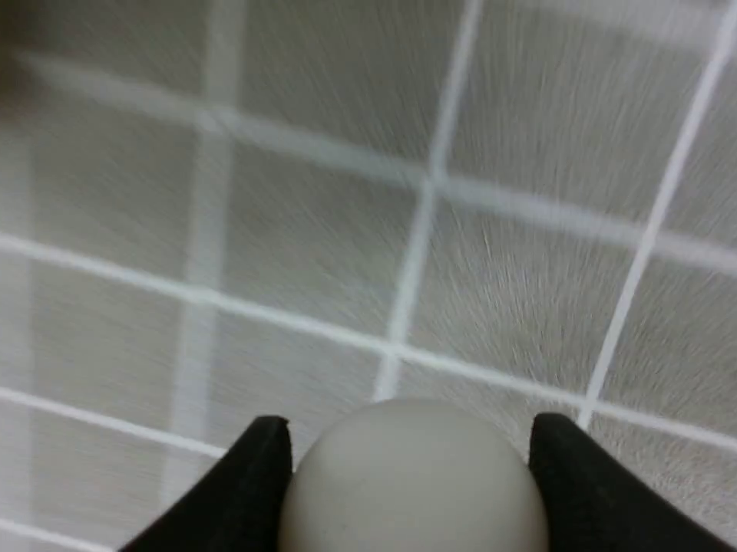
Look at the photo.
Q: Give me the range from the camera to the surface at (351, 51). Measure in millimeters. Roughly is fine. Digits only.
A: 166
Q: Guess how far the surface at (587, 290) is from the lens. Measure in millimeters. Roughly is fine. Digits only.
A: 176
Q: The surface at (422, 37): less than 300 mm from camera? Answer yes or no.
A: Yes.
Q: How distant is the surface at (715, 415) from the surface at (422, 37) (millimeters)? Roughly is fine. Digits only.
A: 122
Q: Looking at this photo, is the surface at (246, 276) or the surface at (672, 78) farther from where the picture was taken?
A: surface at (246, 276)
